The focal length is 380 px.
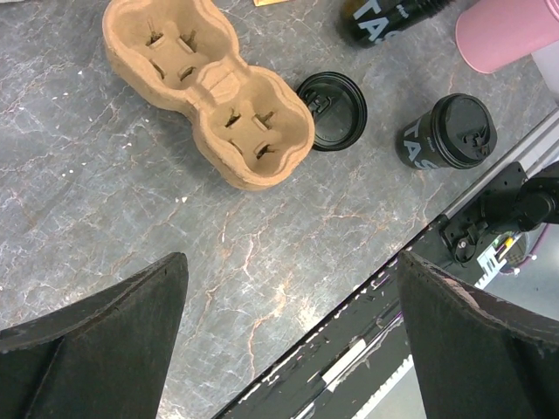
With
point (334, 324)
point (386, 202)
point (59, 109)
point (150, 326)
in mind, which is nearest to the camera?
point (150, 326)

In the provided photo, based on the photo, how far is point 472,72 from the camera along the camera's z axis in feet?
1.898

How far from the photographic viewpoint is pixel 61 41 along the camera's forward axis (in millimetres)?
383

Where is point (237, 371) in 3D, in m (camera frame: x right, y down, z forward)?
(-0.046, 0.178, 0.416)

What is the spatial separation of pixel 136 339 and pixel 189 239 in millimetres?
314

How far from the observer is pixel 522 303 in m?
0.571

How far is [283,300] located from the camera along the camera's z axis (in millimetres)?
441

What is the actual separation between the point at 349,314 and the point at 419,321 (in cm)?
36.7

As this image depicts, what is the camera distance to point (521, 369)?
0.065 meters

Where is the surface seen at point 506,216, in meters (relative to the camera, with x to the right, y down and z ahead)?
(0.312, 0.010, 0.505)

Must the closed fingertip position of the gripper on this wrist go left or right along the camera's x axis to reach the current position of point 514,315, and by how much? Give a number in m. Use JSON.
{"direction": "right", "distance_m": 0.048}

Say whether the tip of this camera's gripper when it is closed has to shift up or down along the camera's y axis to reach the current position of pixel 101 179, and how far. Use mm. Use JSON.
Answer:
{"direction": "up", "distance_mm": 49}

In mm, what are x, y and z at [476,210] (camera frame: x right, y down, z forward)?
(290, 2, 543)

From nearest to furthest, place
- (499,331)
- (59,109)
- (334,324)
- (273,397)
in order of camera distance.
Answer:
(499,331), (59,109), (273,397), (334,324)

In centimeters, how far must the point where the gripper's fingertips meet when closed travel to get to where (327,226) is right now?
32.4

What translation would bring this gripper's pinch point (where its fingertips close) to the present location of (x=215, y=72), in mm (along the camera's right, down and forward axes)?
(-64, -146, 204)

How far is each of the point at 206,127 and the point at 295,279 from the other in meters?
0.207

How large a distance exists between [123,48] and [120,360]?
307mm

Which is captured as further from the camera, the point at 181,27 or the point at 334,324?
the point at 334,324

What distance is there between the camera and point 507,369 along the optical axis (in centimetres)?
6.9

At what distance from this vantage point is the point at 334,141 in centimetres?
45.7

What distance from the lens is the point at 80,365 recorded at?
0.249 ft

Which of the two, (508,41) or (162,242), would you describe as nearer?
(162,242)

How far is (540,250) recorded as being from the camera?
59.4 cm

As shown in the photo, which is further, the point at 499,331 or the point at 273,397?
the point at 273,397

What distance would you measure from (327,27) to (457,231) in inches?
13.15

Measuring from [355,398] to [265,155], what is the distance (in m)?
0.315
